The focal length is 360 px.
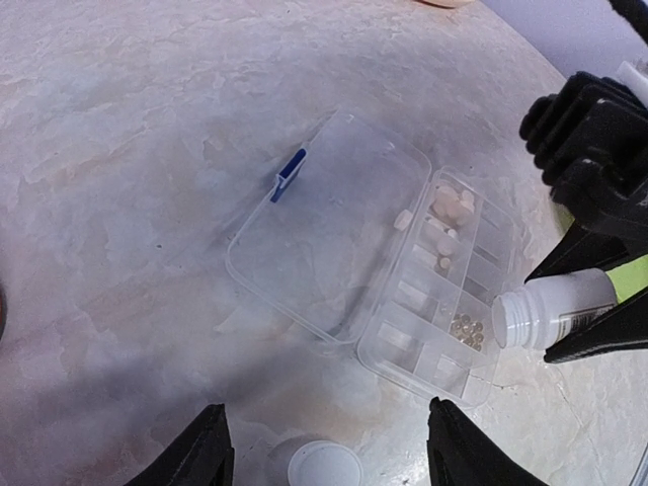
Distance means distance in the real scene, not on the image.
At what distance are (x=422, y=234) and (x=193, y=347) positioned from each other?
0.134 meters

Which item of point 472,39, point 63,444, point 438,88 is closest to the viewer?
point 63,444

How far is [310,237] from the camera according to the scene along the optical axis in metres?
0.177

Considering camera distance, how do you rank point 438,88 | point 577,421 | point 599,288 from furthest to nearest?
point 438,88
point 577,421
point 599,288

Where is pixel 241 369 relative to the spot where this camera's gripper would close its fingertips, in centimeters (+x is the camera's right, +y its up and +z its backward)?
(-3.6, -0.1, -4.6)

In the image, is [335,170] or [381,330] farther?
[335,170]

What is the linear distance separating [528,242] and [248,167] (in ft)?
0.623

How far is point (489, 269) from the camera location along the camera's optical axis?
20.0 cm

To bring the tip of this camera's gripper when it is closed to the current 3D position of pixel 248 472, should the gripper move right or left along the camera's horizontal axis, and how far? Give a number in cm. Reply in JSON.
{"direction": "left", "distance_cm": 3.2}

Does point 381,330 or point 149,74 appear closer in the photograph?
point 381,330

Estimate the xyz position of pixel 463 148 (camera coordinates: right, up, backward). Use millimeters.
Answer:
(103, 71, -246)

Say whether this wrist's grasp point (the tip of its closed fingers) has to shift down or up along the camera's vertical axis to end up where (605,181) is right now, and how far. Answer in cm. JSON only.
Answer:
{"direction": "up", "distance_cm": 6.2}

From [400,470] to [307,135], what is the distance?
18.7cm

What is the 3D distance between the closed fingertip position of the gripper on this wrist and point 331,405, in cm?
5.2

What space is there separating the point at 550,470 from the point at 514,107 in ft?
1.043

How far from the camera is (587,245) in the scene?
0.125m

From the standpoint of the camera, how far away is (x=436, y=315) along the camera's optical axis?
0.578 ft

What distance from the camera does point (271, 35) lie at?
25.1cm

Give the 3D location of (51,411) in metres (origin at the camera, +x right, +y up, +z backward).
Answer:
(-0.114, -0.070, -0.106)

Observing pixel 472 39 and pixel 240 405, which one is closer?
pixel 240 405

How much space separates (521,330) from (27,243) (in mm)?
230

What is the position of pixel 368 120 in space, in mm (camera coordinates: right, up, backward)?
(29, 82, -229)

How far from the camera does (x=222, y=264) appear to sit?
0.519ft

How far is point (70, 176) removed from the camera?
0.154m

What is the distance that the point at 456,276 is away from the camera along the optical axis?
190mm

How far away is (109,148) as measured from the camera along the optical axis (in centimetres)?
16.8

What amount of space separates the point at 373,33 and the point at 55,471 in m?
0.382
